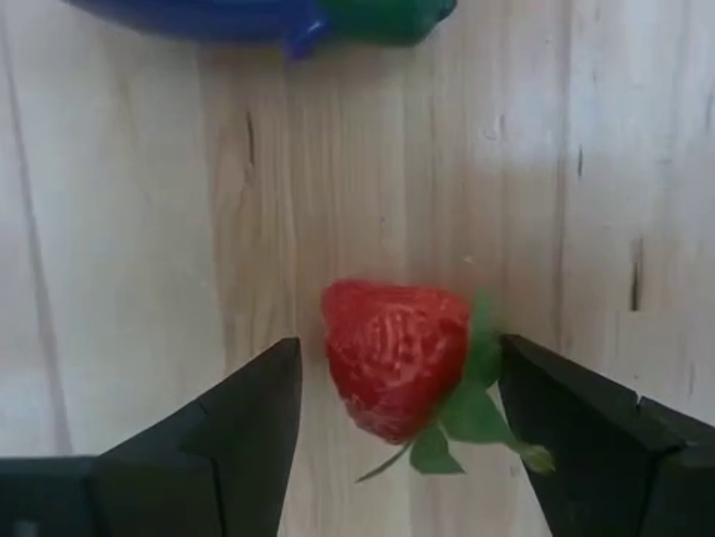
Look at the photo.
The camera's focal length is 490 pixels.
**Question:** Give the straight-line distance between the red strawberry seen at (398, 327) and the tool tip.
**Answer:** Around 0.8 inches, I'd say.

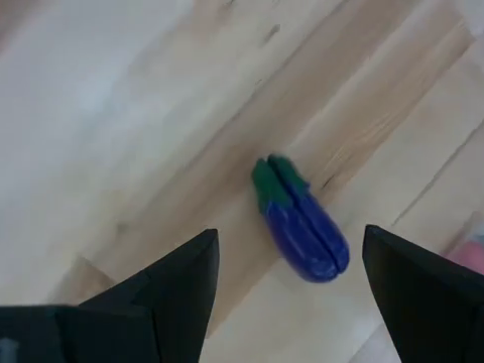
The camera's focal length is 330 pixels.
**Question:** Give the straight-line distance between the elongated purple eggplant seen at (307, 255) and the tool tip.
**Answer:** Around 2.5 inches, I'd say.

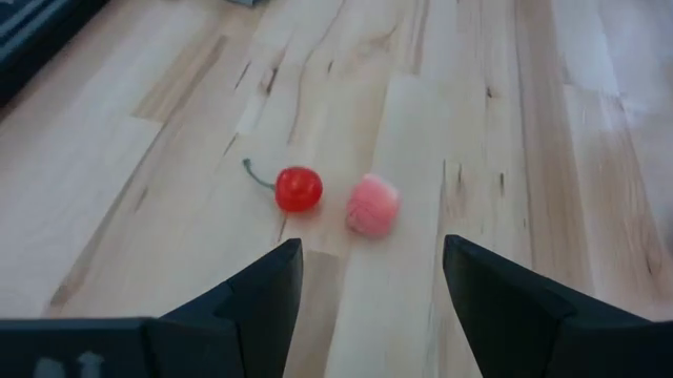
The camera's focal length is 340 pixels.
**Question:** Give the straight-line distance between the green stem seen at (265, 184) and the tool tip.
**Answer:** Around 4.1 inches, I'd say.

